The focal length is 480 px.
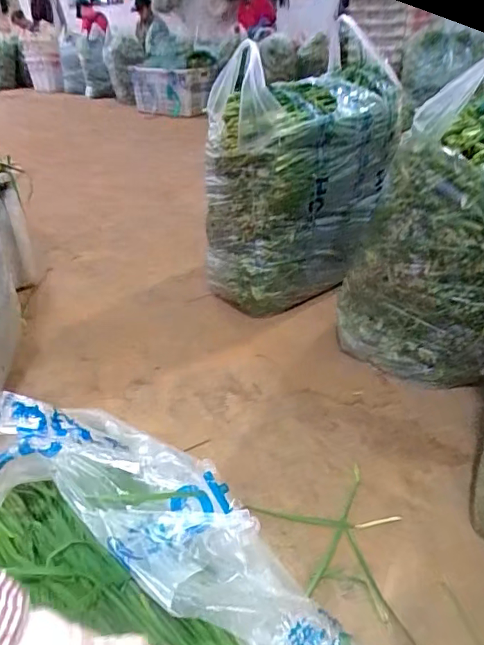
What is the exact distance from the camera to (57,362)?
1.23 meters

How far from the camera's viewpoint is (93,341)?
1264 mm

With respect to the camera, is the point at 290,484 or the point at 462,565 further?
the point at 290,484

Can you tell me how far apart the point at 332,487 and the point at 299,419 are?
0.17m

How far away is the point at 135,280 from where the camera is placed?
1625mm

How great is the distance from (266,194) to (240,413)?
0.51 m

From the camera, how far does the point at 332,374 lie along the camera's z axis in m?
1.13

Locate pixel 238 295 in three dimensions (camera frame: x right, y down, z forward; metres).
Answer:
(-0.009, -0.074, 1.322)

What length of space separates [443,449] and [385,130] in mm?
773

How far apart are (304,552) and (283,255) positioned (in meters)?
0.72

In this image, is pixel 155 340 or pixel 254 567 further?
pixel 155 340

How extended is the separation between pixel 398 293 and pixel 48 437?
2.458 feet

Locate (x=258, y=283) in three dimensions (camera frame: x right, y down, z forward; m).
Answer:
(0.045, -0.105, 1.273)

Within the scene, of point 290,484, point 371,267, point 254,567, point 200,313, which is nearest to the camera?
point 254,567

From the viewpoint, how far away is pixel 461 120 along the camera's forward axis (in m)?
0.81

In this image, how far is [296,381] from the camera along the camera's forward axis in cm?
111.3

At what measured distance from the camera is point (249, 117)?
105.4 centimetres

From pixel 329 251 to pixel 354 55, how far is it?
19.62 inches

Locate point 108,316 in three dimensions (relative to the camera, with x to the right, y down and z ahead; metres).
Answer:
(-0.392, -0.017, 1.402)

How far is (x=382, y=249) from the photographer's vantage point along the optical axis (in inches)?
38.39

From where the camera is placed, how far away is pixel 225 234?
1.25 m

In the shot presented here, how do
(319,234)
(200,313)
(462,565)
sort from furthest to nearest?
(200,313)
(319,234)
(462,565)
